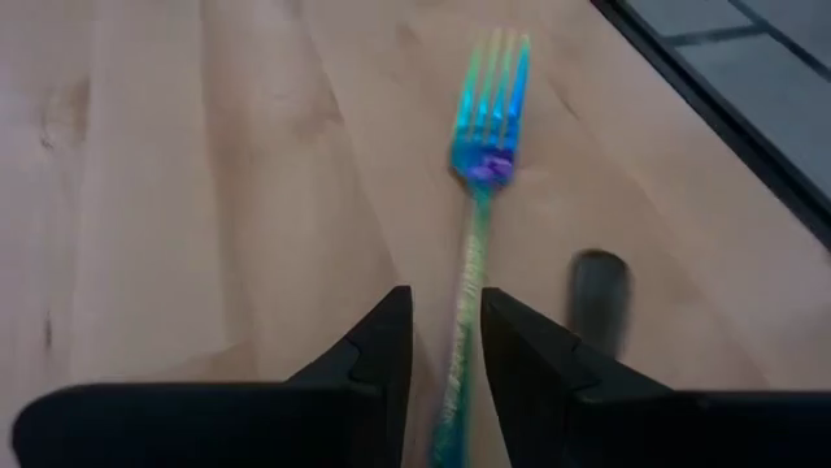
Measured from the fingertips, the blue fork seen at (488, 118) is 8.3 centimeters away.
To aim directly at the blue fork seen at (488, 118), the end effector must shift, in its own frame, up.
